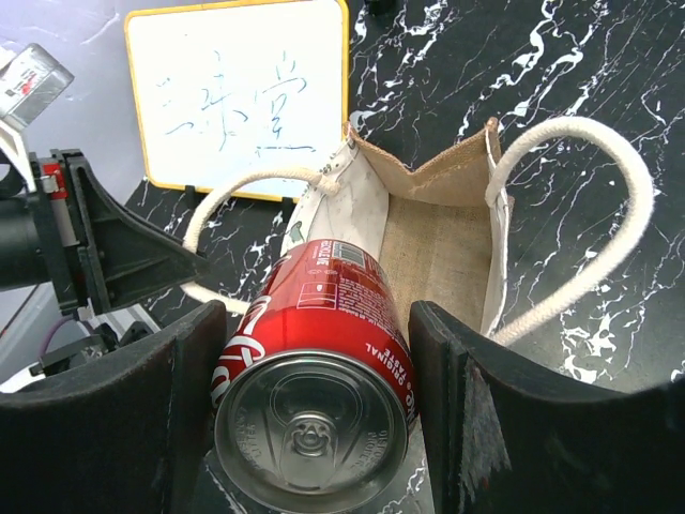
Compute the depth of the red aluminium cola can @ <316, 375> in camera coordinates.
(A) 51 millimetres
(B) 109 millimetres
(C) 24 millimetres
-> (B)
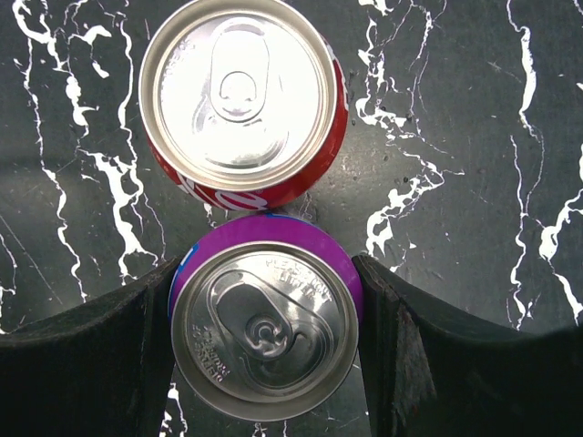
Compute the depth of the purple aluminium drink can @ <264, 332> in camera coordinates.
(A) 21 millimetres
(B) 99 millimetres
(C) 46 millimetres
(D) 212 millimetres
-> (B)
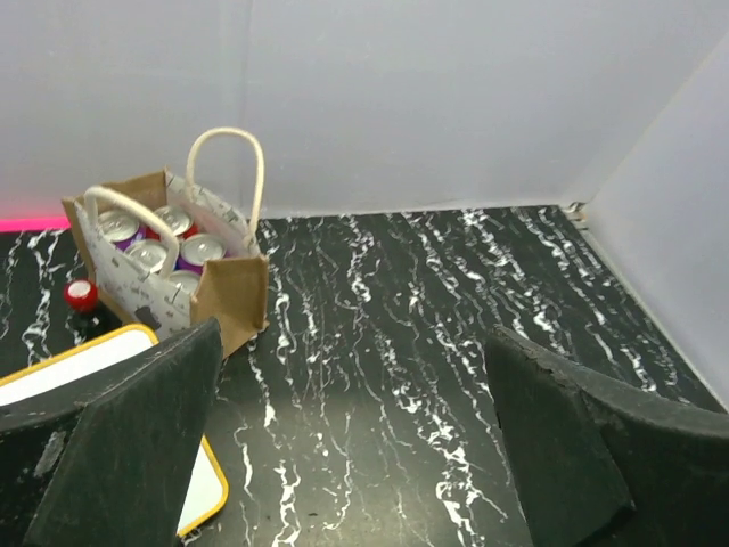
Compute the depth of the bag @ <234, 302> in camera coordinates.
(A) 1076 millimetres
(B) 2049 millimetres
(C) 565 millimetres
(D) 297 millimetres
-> (C)
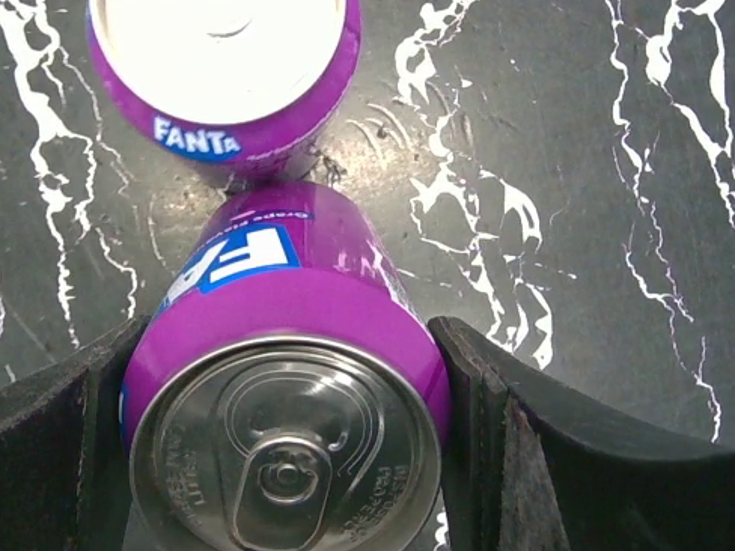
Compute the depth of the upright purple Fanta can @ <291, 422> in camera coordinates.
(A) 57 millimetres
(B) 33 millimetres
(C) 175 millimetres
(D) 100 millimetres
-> (D)
